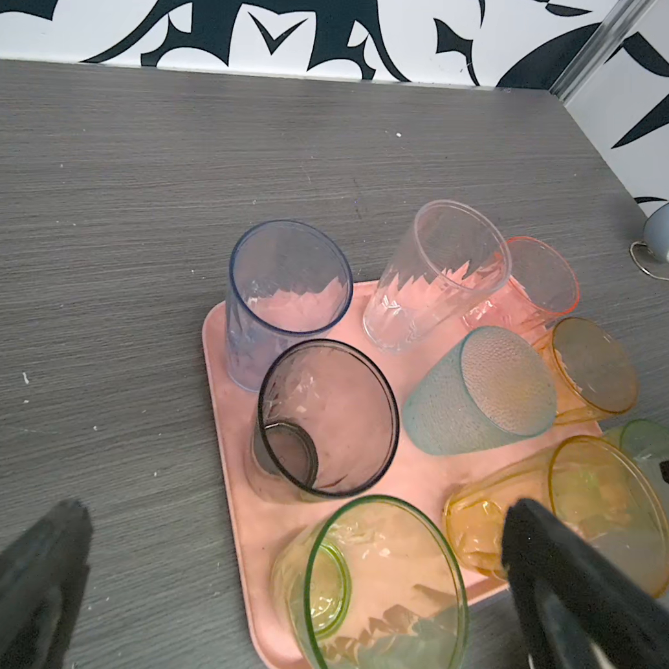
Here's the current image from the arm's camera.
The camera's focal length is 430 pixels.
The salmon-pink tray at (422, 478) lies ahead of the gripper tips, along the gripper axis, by 20.7 cm.
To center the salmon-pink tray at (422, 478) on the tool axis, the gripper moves 11.8 cm to the right and 23.1 cm down.
